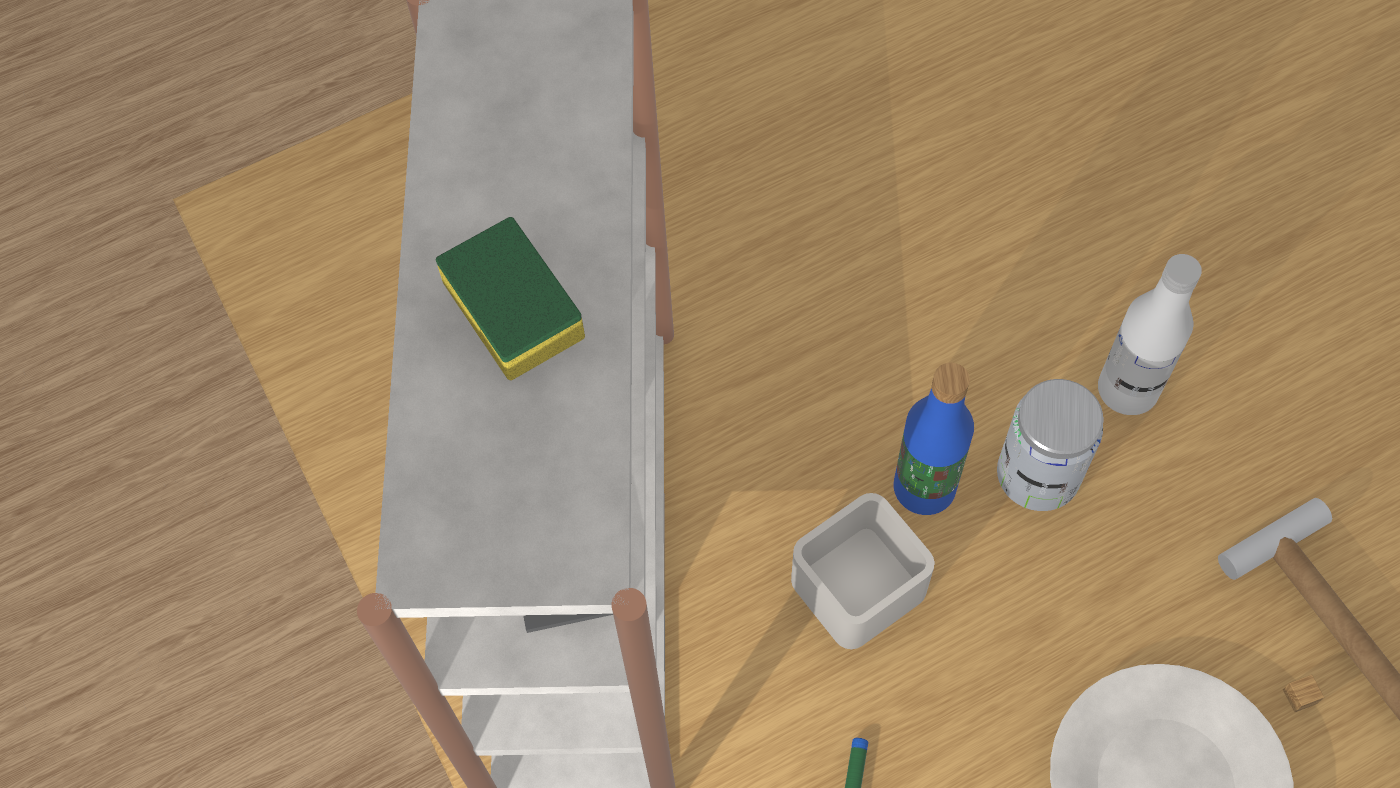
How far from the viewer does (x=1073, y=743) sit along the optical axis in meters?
1.497

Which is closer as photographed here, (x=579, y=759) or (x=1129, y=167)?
(x=579, y=759)

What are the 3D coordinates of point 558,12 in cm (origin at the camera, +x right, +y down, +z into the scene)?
(-10.1, -27.2, 121.3)

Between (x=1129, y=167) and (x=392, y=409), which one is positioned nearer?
(x=392, y=409)

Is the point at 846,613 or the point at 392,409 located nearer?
the point at 392,409

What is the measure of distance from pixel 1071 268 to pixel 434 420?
85.8 centimetres

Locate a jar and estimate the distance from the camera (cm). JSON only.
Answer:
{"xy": [1050, 444], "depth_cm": 149.4}

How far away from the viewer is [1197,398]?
1658 millimetres

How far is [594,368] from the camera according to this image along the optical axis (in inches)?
42.87

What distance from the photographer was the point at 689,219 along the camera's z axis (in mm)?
1759

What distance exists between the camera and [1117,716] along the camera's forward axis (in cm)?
151.5

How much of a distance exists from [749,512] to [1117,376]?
1.213 ft

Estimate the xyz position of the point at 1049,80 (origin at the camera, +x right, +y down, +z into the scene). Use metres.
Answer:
(0.375, -0.336, 1.825)

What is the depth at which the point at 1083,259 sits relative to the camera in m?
1.728

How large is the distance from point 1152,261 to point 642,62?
679mm

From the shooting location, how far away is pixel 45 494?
2461mm

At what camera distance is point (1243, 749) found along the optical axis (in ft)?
4.912

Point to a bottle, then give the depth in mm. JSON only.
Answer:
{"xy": [1150, 340], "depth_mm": 1523}

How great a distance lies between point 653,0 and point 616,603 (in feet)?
3.379
